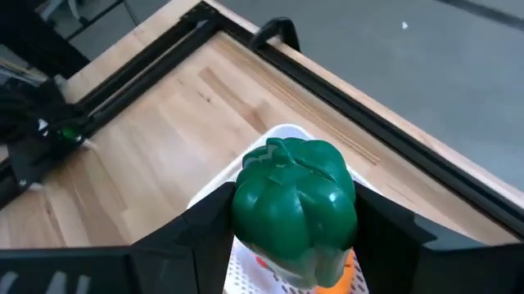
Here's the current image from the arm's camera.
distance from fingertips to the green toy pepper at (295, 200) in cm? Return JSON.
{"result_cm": 3.0}
